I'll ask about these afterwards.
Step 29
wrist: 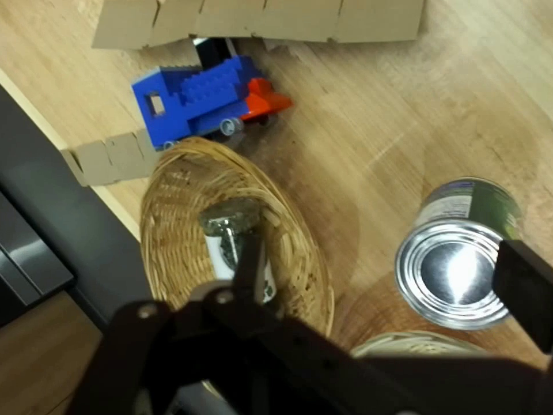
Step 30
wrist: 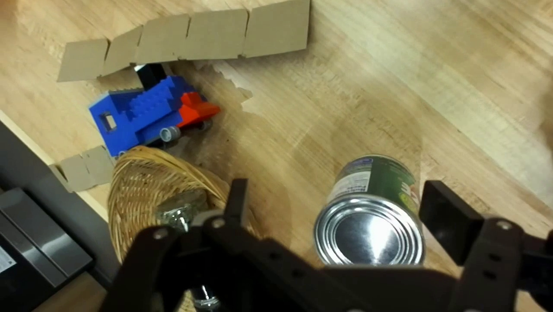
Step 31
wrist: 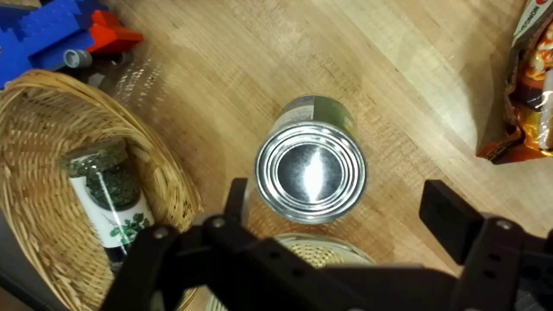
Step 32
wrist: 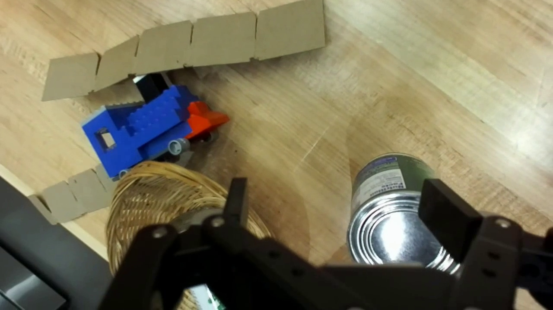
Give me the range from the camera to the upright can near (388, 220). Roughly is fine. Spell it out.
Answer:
Eighteen centimetres
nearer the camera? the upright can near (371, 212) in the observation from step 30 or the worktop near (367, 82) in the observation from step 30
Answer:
The upright can
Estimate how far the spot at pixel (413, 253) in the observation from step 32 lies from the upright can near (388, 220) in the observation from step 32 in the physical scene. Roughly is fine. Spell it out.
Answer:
Two centimetres
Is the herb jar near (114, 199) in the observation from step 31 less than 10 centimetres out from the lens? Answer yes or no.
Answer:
No
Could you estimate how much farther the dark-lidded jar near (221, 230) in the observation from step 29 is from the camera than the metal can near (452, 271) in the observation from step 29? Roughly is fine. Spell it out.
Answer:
Ten centimetres
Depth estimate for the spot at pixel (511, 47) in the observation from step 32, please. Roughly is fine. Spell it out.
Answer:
Twenty centimetres
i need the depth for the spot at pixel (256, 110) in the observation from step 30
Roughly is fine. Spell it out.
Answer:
Twenty-eight centimetres
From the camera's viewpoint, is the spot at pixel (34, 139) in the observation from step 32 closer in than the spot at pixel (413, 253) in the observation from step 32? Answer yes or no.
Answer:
No
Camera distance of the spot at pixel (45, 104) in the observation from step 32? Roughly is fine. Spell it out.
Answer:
Thirty-three centimetres
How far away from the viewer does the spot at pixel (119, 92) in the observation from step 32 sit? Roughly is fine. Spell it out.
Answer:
Thirty centimetres
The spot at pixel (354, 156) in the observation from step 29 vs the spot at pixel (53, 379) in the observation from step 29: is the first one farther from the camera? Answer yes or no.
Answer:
No
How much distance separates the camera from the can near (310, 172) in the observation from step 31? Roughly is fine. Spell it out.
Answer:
Eighteen centimetres
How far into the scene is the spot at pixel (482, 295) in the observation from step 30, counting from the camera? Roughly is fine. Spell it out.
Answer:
Seven centimetres
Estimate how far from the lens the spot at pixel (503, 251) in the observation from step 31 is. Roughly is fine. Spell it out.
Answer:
Nine centimetres
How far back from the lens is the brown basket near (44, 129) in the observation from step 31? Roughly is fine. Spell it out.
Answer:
Twenty-five centimetres
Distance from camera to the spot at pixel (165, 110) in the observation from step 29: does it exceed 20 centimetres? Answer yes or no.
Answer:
Yes
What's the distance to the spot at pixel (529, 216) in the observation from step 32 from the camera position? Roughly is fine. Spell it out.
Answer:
Twenty-three centimetres
